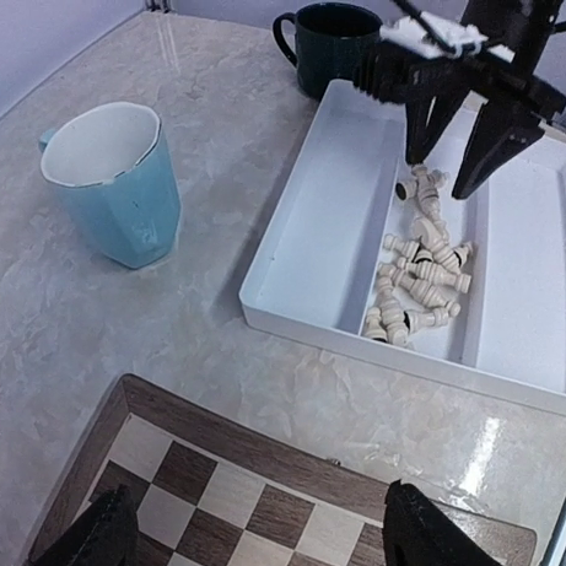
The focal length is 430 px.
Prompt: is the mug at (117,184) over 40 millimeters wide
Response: yes

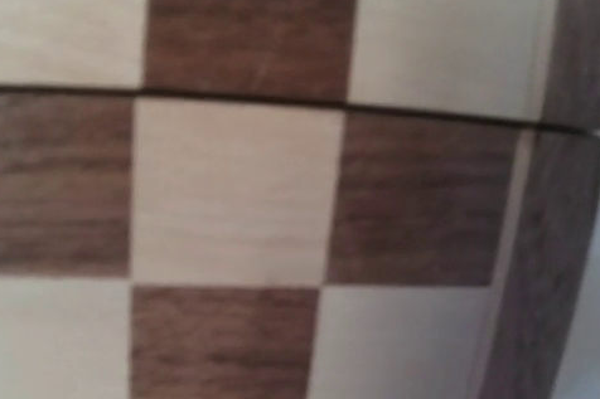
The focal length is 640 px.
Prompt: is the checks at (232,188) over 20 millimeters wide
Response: yes

